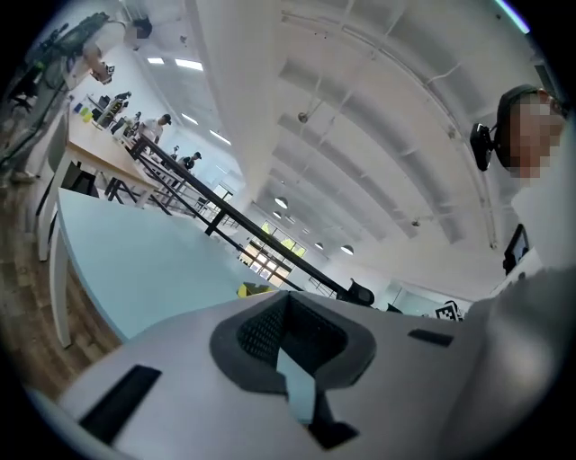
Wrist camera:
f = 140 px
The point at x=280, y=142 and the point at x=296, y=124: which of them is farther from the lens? The point at x=280, y=142 is farther.
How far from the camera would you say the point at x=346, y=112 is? It's 1.89 m away.
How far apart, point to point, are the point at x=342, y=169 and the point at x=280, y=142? About 2.24 m, straight-line.
